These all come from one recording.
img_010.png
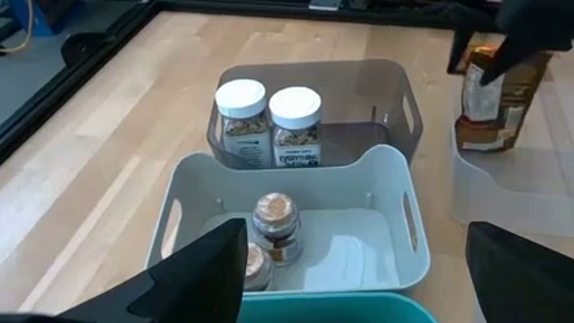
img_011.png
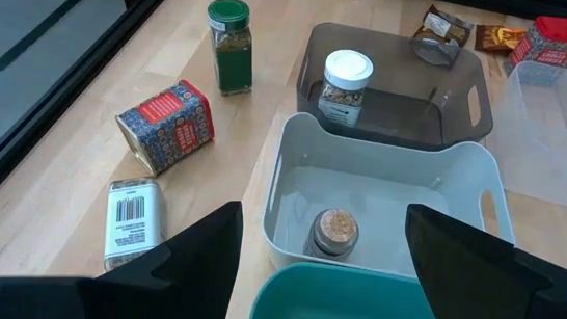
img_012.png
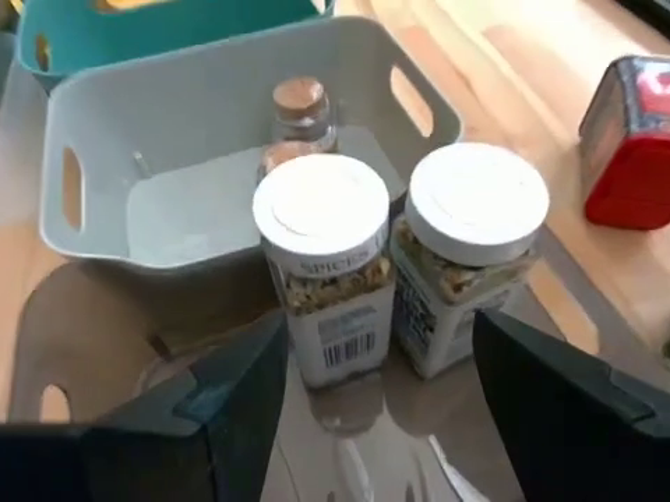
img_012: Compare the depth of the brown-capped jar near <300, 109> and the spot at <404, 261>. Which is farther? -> The brown-capped jar near <300, 109>.
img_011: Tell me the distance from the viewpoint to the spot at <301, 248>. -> Estimated at 12.7 in.
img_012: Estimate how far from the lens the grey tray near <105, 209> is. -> I'd say 10.4 in.
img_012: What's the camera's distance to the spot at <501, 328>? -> I'd estimate 3.6 in.
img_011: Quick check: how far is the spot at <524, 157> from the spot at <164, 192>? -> Somewhere around 15.5 in.
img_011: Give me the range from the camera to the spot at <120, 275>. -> 2.4 in from the camera.
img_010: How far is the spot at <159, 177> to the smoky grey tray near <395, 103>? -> About 10.9 in apart.
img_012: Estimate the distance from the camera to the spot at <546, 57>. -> 15.1 in, roughly.
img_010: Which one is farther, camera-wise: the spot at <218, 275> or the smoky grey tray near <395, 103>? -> The smoky grey tray near <395, 103> is more distant.
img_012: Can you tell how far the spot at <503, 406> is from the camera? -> That's 3.6 in.
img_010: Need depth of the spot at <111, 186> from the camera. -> About 18.4 in.
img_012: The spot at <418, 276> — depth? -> About 6.6 in from the camera.
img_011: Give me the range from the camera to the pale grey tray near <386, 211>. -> The camera is 13.9 in from the pale grey tray near <386, 211>.
